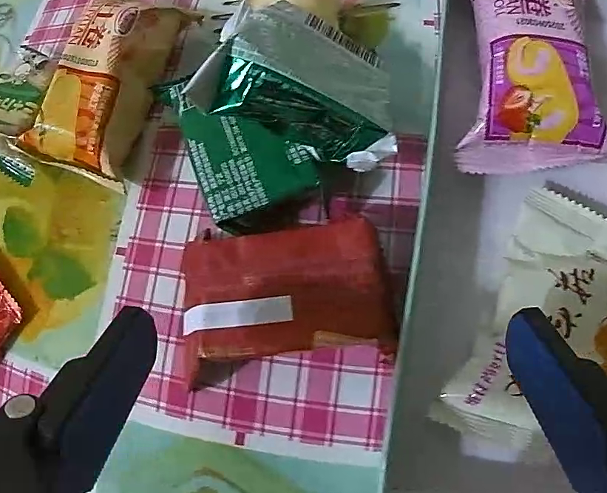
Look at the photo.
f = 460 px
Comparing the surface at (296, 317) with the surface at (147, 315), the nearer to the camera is the surface at (147, 315).
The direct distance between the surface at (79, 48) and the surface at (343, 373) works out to 17.0cm.
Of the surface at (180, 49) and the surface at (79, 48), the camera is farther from the surface at (180, 49).
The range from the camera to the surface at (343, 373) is 15.6cm.
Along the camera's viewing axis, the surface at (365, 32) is 19.0cm out.
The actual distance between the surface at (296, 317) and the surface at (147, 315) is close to 4.8cm.
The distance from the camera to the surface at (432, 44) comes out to 18.4cm.
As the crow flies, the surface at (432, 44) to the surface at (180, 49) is 12.2cm.
